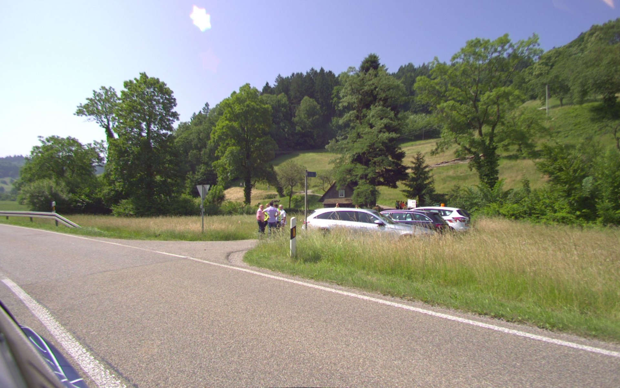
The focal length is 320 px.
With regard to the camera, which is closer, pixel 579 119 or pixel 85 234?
pixel 85 234

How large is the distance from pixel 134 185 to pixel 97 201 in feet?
36.3

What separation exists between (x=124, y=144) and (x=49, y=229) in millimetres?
30437

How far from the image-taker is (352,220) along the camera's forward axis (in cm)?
1128

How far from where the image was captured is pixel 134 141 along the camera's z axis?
4061 centimetres

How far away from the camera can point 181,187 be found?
4572 centimetres

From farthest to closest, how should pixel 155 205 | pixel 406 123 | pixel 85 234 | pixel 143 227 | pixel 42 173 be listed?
pixel 42 173
pixel 406 123
pixel 155 205
pixel 143 227
pixel 85 234

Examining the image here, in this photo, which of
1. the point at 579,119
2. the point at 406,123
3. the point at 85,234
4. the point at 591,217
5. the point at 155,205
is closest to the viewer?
the point at 85,234

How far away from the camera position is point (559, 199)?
79.0 ft

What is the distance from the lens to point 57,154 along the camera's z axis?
48.4m

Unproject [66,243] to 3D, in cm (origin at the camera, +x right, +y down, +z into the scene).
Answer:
(-762, 158, 1030)

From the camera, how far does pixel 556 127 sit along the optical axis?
71.6 meters

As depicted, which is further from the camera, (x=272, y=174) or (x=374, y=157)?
(x=272, y=174)

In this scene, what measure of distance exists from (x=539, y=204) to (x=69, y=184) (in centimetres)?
5623

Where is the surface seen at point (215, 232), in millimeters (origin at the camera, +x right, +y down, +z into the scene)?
(-4194, 1776, 15011)

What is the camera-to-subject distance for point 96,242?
409 inches

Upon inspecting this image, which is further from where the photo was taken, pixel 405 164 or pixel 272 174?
pixel 272 174

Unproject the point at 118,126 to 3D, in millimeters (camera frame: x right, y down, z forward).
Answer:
(-24340, -8456, 42031)

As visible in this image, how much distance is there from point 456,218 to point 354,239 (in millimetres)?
9216

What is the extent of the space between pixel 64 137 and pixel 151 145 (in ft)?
73.7

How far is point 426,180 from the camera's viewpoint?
142 feet

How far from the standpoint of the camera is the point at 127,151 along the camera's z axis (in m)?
40.6

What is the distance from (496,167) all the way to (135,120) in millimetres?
48076
